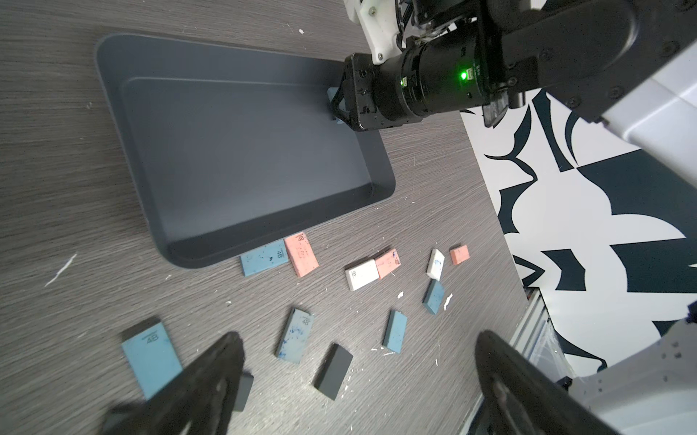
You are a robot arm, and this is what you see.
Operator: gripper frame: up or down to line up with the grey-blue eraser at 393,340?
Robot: down
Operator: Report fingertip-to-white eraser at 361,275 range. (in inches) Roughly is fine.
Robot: 9
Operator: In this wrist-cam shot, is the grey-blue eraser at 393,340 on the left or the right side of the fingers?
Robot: right
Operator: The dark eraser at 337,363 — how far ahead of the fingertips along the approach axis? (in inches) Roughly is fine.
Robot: 4
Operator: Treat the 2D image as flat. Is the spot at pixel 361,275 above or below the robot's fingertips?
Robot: above
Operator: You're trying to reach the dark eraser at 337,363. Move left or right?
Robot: left
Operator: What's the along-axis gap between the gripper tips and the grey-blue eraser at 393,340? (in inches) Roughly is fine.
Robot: 6
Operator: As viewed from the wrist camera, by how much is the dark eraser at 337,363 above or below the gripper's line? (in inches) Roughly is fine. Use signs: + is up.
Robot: -7
